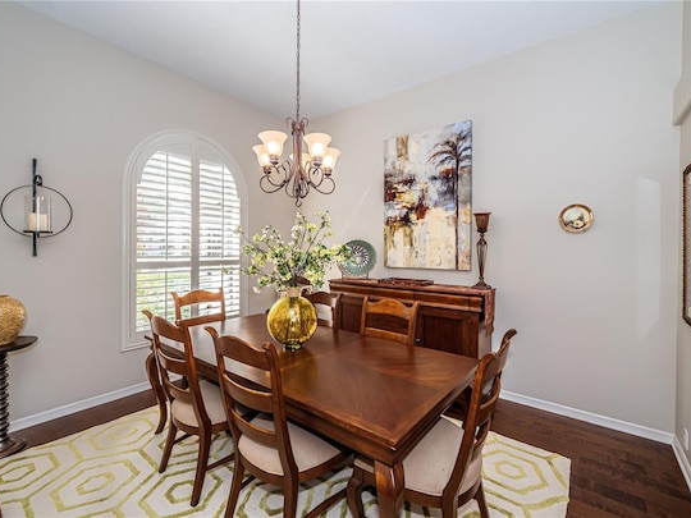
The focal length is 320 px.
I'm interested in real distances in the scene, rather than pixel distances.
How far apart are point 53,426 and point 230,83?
3.62m

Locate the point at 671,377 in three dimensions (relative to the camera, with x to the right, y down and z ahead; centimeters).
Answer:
(239, 87, 226)

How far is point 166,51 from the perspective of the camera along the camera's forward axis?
3.03 m

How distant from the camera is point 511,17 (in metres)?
2.45

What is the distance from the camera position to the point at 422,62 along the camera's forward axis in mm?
3080

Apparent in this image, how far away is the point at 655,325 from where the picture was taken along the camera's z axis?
2296mm

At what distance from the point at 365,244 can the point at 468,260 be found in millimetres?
1262

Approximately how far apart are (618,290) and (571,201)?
2.61 ft

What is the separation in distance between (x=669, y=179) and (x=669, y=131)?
35 cm

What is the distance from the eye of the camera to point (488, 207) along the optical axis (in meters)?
3.03

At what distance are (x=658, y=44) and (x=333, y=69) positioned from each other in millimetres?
2642

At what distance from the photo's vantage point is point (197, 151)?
354cm

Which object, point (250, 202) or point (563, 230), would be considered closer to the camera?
point (563, 230)

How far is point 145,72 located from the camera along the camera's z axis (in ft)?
10.4

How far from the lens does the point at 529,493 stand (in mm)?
1808

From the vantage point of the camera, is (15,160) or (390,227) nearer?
(15,160)

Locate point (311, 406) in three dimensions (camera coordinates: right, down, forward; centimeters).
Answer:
(-14, 60, 128)

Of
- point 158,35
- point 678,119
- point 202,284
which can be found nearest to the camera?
point 678,119

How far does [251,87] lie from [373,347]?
3287 millimetres

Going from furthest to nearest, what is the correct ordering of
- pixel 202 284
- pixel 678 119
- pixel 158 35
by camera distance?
pixel 202 284
pixel 158 35
pixel 678 119

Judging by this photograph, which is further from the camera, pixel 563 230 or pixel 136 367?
pixel 136 367

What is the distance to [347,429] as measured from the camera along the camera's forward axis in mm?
1158

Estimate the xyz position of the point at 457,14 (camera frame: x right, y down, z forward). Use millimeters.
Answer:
(879, -1910, 2447)
